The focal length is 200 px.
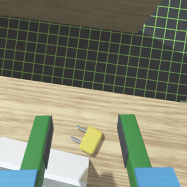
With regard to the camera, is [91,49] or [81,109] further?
[91,49]

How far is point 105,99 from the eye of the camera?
0.300 meters

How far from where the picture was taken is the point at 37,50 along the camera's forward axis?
100.9 cm

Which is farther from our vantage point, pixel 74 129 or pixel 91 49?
pixel 91 49

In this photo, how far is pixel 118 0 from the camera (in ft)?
2.215

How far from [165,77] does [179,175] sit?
77.3 cm

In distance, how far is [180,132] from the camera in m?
0.301

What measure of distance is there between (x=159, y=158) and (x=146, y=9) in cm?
58.2

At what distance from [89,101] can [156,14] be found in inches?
34.53

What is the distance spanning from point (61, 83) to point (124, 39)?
39.3 cm

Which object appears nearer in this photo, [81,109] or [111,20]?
[81,109]

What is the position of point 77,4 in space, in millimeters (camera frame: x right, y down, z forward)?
(-63, -342, 754)

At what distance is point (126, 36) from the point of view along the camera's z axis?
1006 millimetres

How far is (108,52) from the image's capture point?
39.68 inches

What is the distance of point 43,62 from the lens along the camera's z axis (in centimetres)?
101.0

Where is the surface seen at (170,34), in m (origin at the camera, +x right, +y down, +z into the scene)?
(0.386, -0.297, 1.005)

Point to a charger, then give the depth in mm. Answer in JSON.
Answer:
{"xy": [89, 139], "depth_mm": 288}

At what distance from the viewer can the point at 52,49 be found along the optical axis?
3.309 feet
